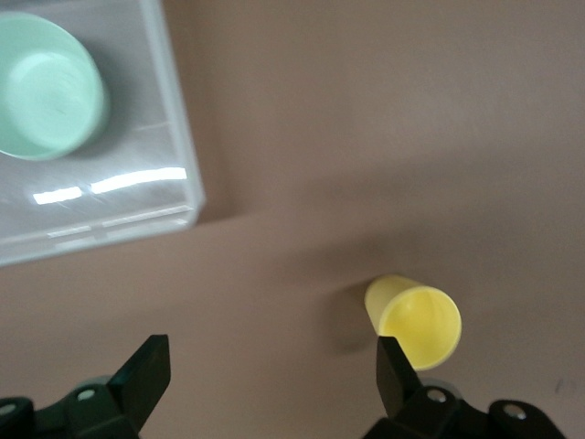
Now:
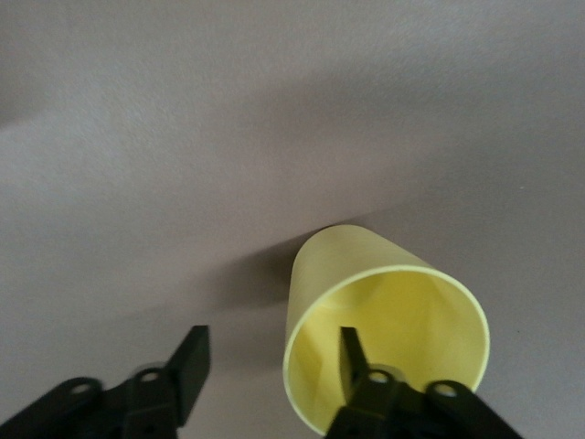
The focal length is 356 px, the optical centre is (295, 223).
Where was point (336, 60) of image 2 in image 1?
[395, 200]
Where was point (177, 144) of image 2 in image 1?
[319, 231]
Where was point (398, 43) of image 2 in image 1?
[422, 195]
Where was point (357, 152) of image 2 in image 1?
[401, 241]
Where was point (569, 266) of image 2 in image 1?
[505, 308]
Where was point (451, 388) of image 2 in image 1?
on the gripper
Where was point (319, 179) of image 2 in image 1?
[382, 253]
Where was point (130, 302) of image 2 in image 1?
[280, 307]
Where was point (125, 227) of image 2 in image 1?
[286, 268]
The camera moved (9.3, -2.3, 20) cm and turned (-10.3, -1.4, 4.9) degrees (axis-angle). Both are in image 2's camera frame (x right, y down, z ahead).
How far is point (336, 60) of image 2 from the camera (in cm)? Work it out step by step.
Same point in image 1: (395, 200)
Lens distortion: small
Corrected for the turn = (395, 200) rotated by (10.3, 1.4, -4.9) degrees = (402, 125)
Shift in x = 402 − 336 = 66 px
Pixels from centre = 402 − 295 = 107 px
Depth = (focal length × move right − pixels from centre × move ahead) ÷ shift = (356 × 9.3 − 107 × 20) ÷ 66 = (3310.8 − 2140) ÷ 66 = 1170.8 ÷ 66 = 17.7 cm
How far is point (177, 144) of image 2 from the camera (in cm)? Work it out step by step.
Same point in image 1: (319, 231)
Lens distortion: small
Corrected for the turn = (319, 231) rotated by (10.3, 1.4, -4.9) degrees = (326, 164)
Shift in x = 326 − 177 = 149 px
Pixels from centre = 326 − 295 = 31 px
Depth = (focal length × move right − pixels from centre × move ahead) ÷ shift = (356 × 9.3 − 31 × 20) ÷ 149 = (3310.8 − 620) ÷ 149 = 2690.8 ÷ 149 = 18.1 cm
